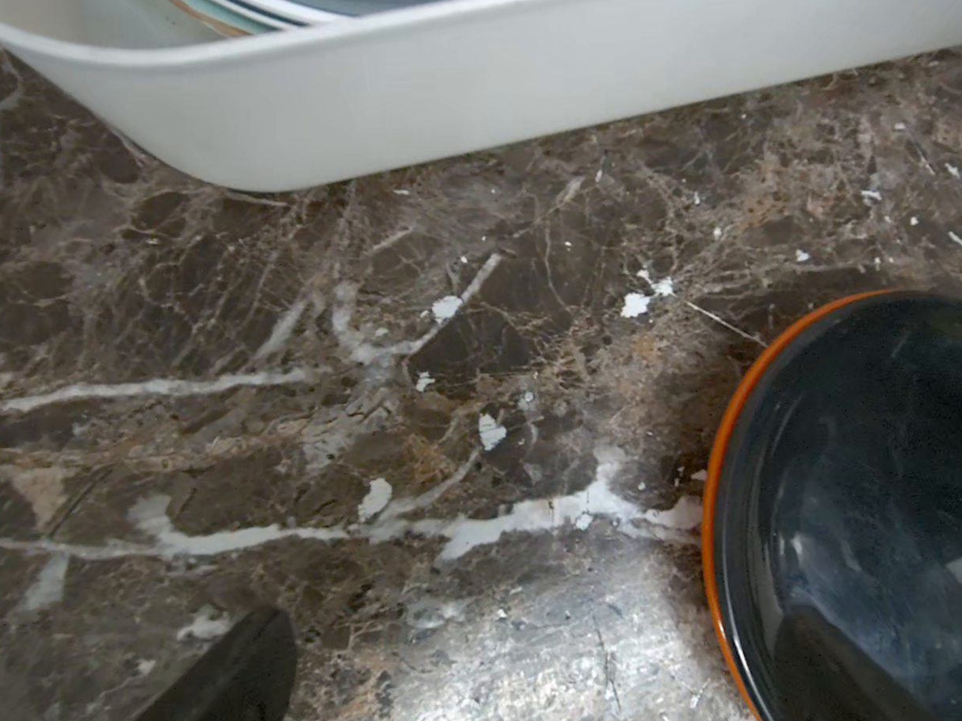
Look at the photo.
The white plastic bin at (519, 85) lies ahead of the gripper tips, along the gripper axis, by 85 mm.
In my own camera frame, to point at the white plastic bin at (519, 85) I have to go up.
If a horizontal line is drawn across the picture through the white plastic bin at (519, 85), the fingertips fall below it.
